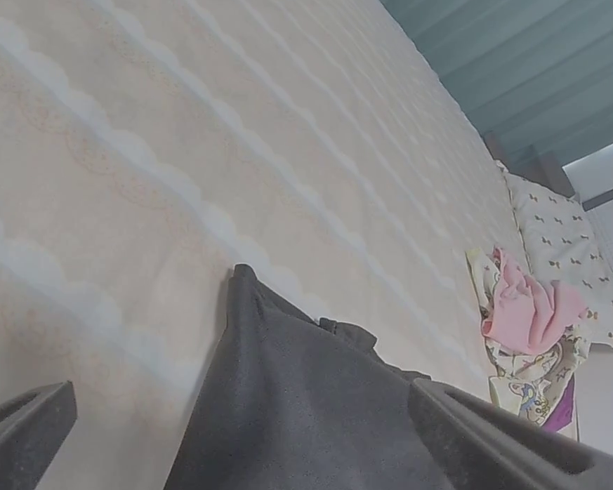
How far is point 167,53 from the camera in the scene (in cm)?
20.2

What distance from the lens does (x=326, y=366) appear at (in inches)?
7.26

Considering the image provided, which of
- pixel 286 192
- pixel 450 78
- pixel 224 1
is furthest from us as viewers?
pixel 450 78

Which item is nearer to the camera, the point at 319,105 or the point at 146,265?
the point at 146,265

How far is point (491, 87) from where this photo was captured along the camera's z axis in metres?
1.492

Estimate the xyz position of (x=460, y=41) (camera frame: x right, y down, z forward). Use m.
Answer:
(0.675, -0.825, 1.360)

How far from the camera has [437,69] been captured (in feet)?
4.823

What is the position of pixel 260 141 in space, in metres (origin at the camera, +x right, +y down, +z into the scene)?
(-0.031, -0.071, 0.244)

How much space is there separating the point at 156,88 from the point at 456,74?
5.353ft

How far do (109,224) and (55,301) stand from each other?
41 millimetres

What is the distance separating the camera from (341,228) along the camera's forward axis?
286 mm

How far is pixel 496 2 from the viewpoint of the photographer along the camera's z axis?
1207 mm

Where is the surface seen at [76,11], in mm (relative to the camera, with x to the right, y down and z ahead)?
(-126, -133, 154)

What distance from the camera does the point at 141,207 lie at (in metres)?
0.156

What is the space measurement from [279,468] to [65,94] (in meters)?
0.196

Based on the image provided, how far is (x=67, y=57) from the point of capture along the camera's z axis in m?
0.144

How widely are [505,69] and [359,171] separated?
4.950 feet

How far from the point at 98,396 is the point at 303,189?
0.192m

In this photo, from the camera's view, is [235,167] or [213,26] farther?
[213,26]

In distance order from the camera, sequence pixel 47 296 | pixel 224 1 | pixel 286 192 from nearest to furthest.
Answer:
1. pixel 47 296
2. pixel 286 192
3. pixel 224 1

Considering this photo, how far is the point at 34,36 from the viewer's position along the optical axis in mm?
131

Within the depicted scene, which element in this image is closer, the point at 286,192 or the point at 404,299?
the point at 286,192

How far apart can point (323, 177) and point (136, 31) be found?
0.176 metres
